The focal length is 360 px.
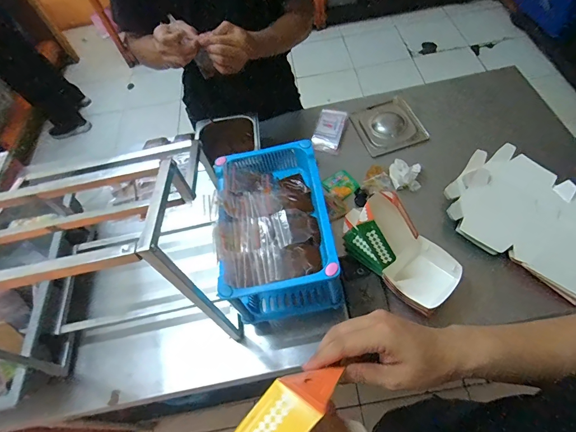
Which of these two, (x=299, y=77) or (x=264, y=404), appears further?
(x=299, y=77)

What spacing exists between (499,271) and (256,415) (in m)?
0.611

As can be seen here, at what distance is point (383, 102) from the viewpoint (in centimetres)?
98.0

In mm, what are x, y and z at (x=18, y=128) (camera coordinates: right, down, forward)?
(-1555, -505, 2186)

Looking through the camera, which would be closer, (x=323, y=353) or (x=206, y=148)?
(x=323, y=353)

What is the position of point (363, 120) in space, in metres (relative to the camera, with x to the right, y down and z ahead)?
(0.208, -0.261, 0.969)

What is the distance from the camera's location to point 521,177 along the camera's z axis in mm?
758

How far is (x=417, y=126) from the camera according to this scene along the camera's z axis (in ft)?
3.114

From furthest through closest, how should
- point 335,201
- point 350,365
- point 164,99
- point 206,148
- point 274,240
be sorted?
point 164,99 > point 206,148 > point 335,201 > point 274,240 > point 350,365

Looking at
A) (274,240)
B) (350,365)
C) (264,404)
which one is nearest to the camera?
(264,404)

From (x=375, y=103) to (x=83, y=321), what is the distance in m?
0.872

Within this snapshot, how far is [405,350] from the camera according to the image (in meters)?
0.334

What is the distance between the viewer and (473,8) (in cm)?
212.5

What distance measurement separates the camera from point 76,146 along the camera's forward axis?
2.386 meters

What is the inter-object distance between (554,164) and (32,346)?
1.236 m

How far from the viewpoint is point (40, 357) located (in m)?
0.713

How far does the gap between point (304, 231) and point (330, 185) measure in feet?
0.884

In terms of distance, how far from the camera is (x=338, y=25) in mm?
2564

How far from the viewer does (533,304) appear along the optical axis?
2.207ft

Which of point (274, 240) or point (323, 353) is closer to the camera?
point (323, 353)

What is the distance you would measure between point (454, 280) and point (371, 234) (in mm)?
190

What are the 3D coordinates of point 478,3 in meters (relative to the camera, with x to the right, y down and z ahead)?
(1.179, -1.312, 2.133)

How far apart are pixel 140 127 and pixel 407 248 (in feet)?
7.596
